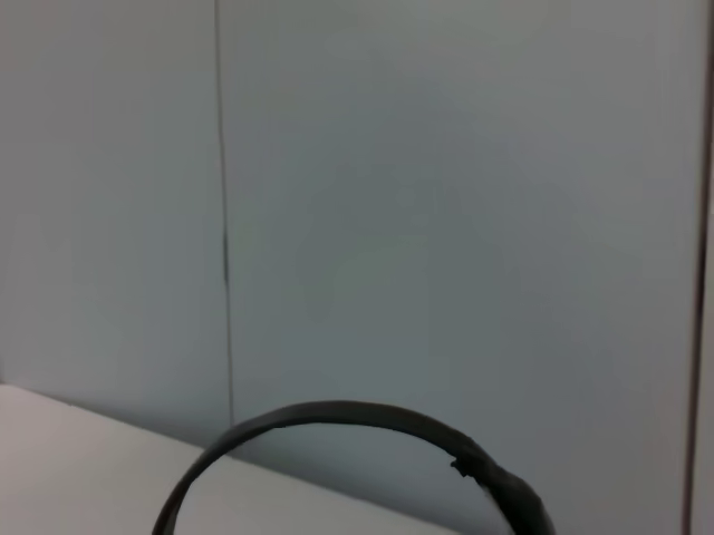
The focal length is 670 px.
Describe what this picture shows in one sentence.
A dark curved band rises from the bottom edge in front of a white surface and plain pale grey panels separated by thin vertical seams.

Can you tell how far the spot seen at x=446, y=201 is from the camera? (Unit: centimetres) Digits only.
47.2

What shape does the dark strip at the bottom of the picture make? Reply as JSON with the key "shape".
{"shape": "arch"}

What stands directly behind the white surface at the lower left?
pale grey panels

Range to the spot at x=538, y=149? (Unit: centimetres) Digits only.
43.2

